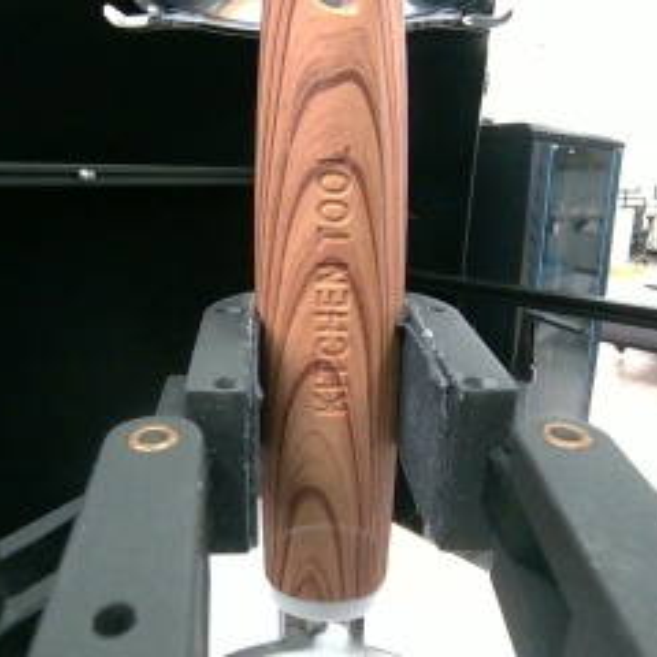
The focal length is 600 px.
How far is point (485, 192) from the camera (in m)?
1.48
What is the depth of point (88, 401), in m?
1.17
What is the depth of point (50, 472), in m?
1.15
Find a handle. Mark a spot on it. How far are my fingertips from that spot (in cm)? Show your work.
Where the fingertips would meet: at (338, 362), depth ≈ 11.2 cm
Handle: at (329, 305), depth ≈ 9.5 cm
Forward = object depth - fingertip depth = 9.5 - 11.2 = -1.7 cm
Right of the fingertips ≈ -0.3 cm
Down from the fingertips ≈ -1.0 cm
Distance = sqrt(forward^2 + right^2 + down^2) = sqrt((-1.7)^2 + (-0.3)^2 + (-1.0)^2) = 2.0 cm
